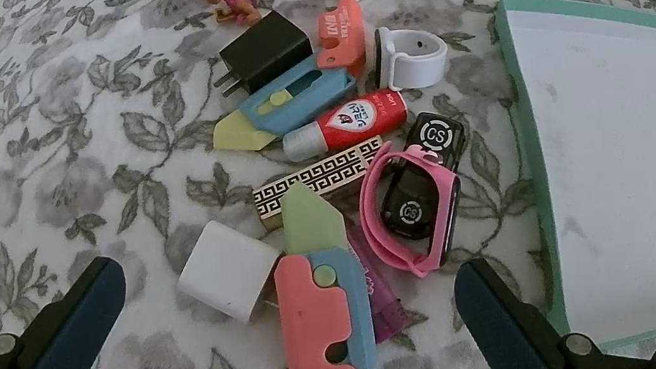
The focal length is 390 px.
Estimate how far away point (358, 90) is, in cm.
25.4
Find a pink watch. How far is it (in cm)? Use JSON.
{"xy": [382, 242], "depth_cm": 19.0}
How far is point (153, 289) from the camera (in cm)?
21.4
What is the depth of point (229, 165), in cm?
24.6
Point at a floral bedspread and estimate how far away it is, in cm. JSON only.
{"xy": [51, 139], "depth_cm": 29.4}
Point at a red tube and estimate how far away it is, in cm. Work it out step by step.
Pixel: (375, 112)
Edge pixels: (283, 150), (404, 102)
Size in pixels = sqrt((404 - 283)^2 + (150 - 102)^2) = 130 px
Physical size: about 7.7 cm
Depth = focal length * physical size / size in pixels = 390 * 7.7 / 130 = 23.1 cm
